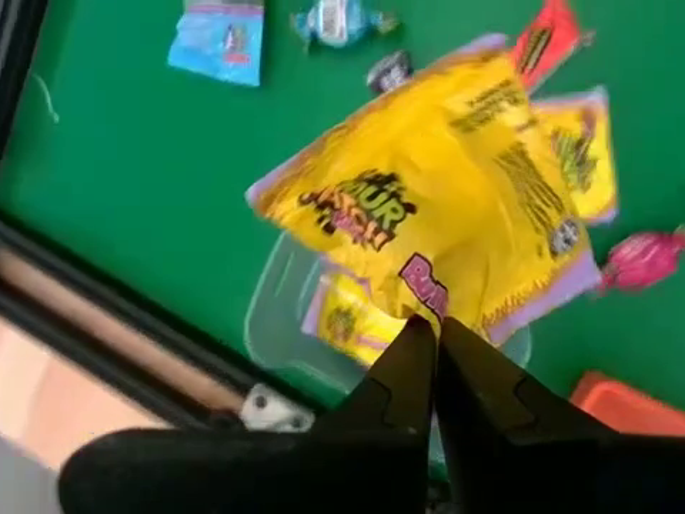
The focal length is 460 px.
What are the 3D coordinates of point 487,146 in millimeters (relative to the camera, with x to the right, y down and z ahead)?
(34, -26, 107)

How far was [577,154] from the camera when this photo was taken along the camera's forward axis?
268 millimetres

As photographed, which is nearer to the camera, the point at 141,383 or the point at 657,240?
the point at 657,240

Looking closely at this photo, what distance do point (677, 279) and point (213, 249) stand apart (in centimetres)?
31.6

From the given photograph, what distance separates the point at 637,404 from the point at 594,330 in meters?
0.056

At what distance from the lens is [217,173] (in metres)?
0.344

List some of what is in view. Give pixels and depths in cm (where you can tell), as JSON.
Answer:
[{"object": "clear bin", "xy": [286, 309]}, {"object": "yellow candy packet", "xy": [440, 200], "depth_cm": 10.3}]

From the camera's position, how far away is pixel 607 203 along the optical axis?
269mm

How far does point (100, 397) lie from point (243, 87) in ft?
0.900

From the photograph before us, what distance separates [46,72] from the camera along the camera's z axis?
0.370m

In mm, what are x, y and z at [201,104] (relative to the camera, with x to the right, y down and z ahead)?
(-101, -110, 340)

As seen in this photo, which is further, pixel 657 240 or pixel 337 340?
pixel 337 340

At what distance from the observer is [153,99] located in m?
0.350

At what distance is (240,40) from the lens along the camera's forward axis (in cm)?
31.3

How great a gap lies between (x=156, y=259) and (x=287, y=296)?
11.6 centimetres

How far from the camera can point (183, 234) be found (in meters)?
0.358

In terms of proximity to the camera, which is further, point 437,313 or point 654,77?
point 654,77

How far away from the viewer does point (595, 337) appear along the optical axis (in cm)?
29.1
